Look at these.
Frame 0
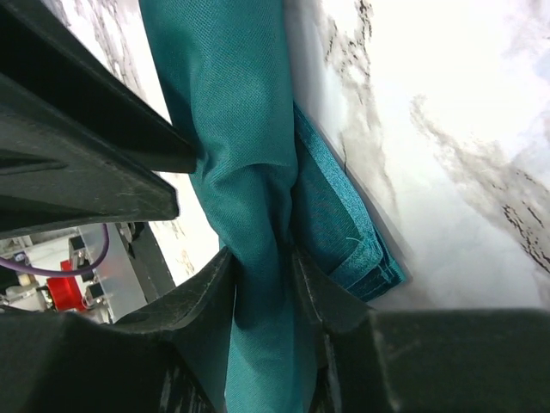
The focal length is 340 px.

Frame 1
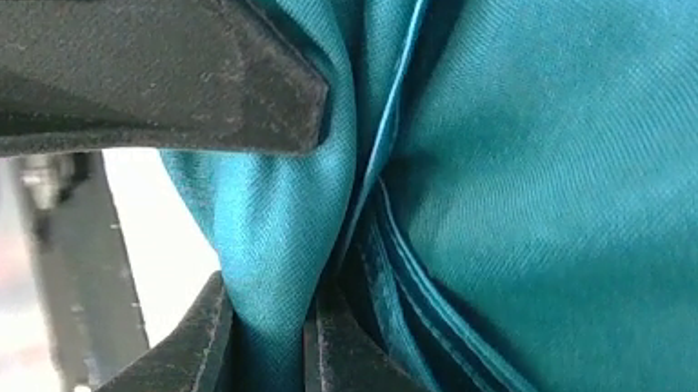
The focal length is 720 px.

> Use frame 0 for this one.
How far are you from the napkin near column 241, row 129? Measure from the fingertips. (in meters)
0.060 m
